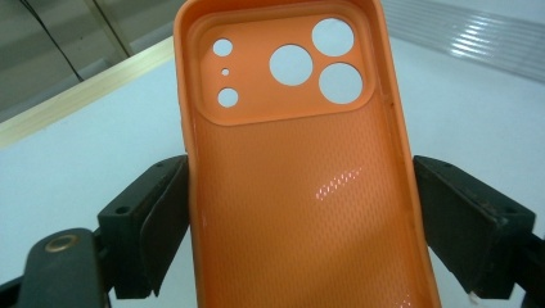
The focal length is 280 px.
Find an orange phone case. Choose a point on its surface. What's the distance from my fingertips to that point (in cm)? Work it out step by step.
Where the fingertips would meet: pixel (296, 172), depth ≈ 11.4 cm
Orange phone case: pixel (307, 231), depth ≈ 8.9 cm
Forward = object depth - fingertip depth = 8.9 - 11.4 = -2.5 cm
Right of the fingertips ≈ 0.2 cm
Down from the fingertips ≈ 1.7 cm
Distance = √(forward² + right² + down²) = √((-2.5)² + 0.2² + 1.7²) = 3.0 cm
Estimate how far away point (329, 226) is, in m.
0.09
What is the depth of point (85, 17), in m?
1.16
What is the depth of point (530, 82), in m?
0.24
